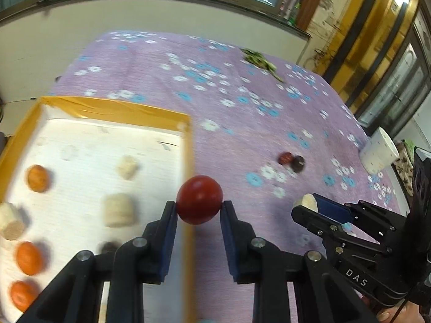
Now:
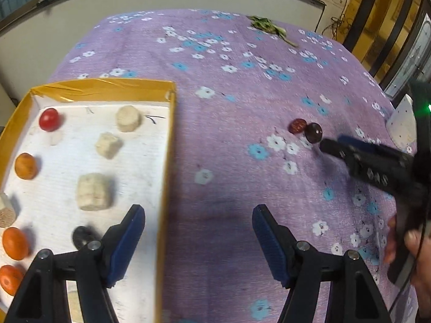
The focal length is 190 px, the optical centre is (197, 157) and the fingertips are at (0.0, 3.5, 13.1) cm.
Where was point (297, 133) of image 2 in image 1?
[285, 164]
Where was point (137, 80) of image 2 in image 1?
[153, 108]
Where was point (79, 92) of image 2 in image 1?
[93, 109]
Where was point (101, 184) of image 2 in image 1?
[128, 203]
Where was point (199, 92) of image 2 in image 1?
[204, 124]
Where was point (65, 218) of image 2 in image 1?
[83, 234]
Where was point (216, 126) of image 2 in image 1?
[219, 156]
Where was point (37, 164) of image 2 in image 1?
[49, 177]
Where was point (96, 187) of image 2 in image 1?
[124, 206]
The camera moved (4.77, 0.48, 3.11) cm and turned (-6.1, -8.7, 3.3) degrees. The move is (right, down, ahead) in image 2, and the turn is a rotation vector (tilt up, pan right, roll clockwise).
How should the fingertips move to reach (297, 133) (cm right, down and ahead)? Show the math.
Match in image 1: (285, 164)
Lens distortion: too large to triangulate
Depth by eye ≈ 22.6 cm
Right of the camera ≈ 13.4 cm
Down from the camera ≈ -3.1 cm
From the fingertips = (right, down, depth) - fingertips = (13.4, -3.1, 22.6) - (0.0, 3.5, 13.1) = (13.4, -6.6, 9.5) cm
Is that point where the fingertips would close? no
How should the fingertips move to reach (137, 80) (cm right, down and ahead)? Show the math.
Match in image 1: (153, 108)
Lens distortion: too large to triangulate
Depth by eye ≈ 20.0 cm
Right of the camera ≈ -7.0 cm
Down from the camera ≈ -9.0 cm
From the fingertips = (right, down, depth) - fingertips = (-7.0, -9.0, 20.0) - (0.0, 3.5, 13.1) = (-7.0, -12.5, 6.9) cm
Is that point where the fingertips would close? no
